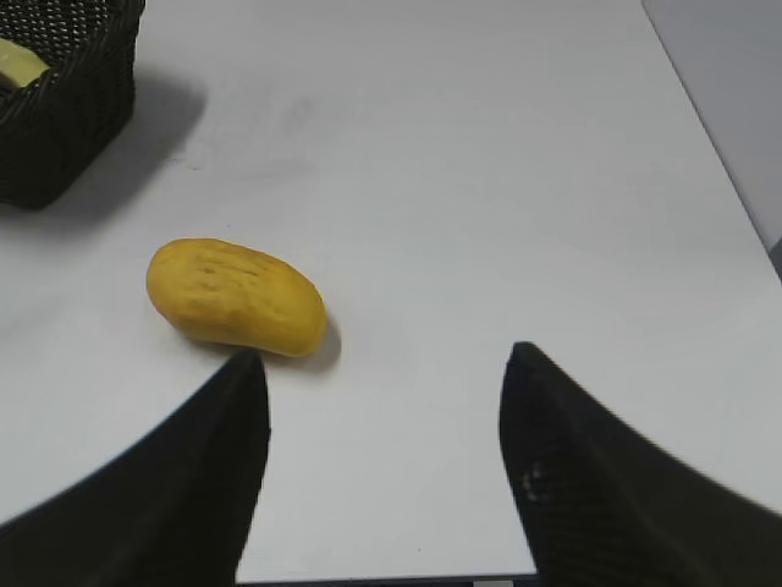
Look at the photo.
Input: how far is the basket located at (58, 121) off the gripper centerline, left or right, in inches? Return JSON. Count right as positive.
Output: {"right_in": -8.4}
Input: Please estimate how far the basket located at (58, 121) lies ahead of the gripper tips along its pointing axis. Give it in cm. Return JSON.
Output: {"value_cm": 31.3}
